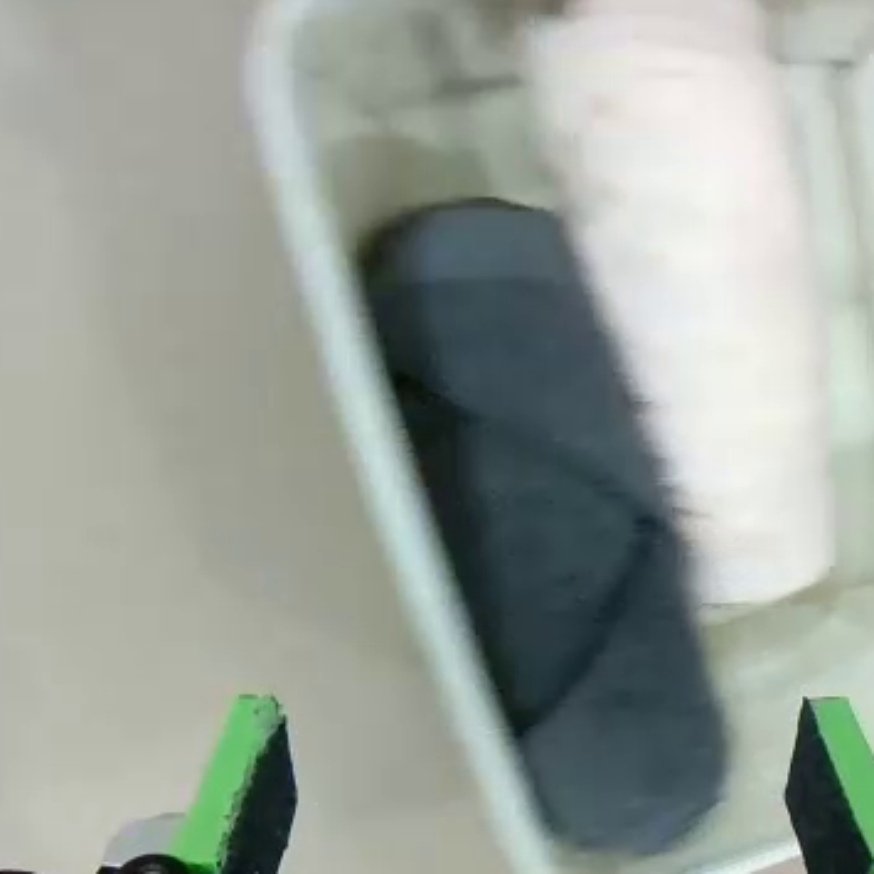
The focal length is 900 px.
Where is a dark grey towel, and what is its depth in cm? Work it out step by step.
Position in the image: (540, 473)
Opposite edges: (450, 205), (664, 847)
Size in the image = √((664 − 450)² + (847 − 205)²) = 677 px
Real size ≈ 20.9 cm
Depth = focal length × real size ÷ size in the image = 900 × 20.9 ÷ 677 = 27.8 cm
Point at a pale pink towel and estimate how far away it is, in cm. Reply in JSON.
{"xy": [661, 104], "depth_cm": 24.1}
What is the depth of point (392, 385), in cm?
25.3
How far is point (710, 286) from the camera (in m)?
0.26
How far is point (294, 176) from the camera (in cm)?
18.8
